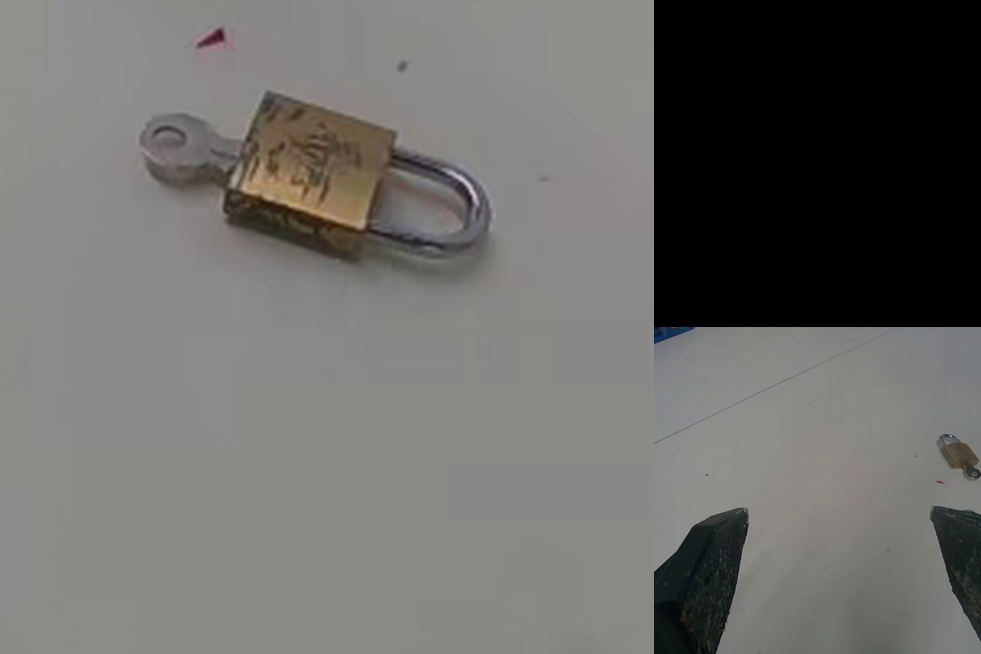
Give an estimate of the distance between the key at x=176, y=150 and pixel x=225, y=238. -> 18 millimetres
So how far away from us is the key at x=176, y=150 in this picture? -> 210 millimetres
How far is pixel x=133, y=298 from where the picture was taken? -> 195 millimetres
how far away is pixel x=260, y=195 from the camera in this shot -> 204 millimetres
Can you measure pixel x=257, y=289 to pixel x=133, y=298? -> 20 millimetres
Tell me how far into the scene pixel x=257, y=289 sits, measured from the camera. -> 201 millimetres
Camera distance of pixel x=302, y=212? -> 203 millimetres
